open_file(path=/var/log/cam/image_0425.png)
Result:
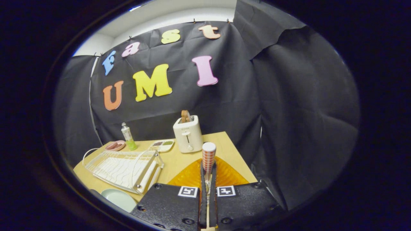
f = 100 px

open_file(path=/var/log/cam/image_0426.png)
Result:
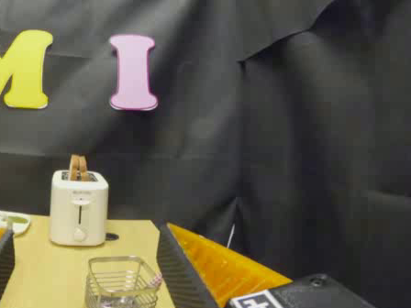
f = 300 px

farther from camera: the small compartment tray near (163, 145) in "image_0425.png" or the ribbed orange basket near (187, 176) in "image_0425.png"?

I think the small compartment tray.

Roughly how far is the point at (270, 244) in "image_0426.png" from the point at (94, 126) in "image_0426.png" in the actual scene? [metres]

It comes to 0.728 m.

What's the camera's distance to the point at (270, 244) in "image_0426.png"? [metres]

Roughly 0.891 m from the viewpoint.

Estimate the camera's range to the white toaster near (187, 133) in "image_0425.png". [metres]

0.459 m.

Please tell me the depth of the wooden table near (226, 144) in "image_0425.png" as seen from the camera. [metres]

Maybe 0.520 m.

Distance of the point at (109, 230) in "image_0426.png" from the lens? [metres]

It's 0.699 m away.

